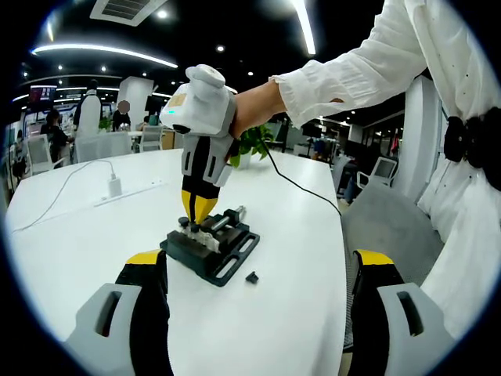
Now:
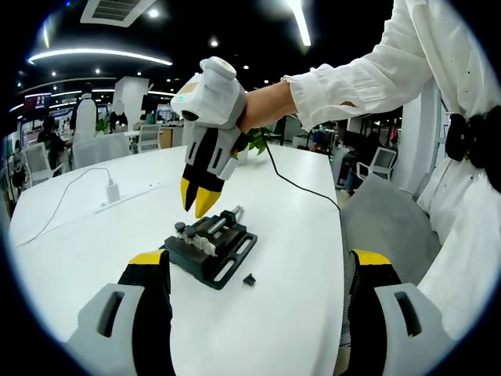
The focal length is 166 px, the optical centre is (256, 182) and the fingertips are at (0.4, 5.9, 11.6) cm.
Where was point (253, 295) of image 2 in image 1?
[255, 293]
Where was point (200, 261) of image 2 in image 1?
[203, 256]
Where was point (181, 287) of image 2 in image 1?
[182, 282]
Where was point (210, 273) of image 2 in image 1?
[212, 270]
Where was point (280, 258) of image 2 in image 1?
[282, 257]
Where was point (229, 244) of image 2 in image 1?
[232, 242]
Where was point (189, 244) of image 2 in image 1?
[191, 239]
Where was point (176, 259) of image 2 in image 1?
[177, 255]
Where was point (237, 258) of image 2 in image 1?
[240, 256]
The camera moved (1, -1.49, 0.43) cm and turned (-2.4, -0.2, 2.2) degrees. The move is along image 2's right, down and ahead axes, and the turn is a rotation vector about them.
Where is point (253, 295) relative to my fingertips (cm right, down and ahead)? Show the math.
Same point in image 1: (255, 293)
Lens distortion: too large to triangulate
Depth ≈ 19.9 cm
Right of the camera ≈ -0.4 cm
Down from the camera ≈ 16.4 cm
From the fingertips = (right, down, depth) − fingertips = (-0.4, 16.4, 19.9) − (0.4, 5.9, 11.6) = (-0.8, 10.5, 8.3) cm
Would closing now pinch that exact spot? no
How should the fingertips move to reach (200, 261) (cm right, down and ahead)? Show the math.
Same point in image 1: (203, 256)
Lens distortion: too large to triangulate
Depth ≈ 20.0 cm
Right of the camera ≈ -7.7 cm
Down from the camera ≈ 10.8 cm
From the fingertips = (right, down, depth) − fingertips = (-7.7, 10.8, 20.0) − (0.4, 5.9, 11.6) = (-8.1, 4.9, 8.4) cm
Would closing now pinch that exact spot? no
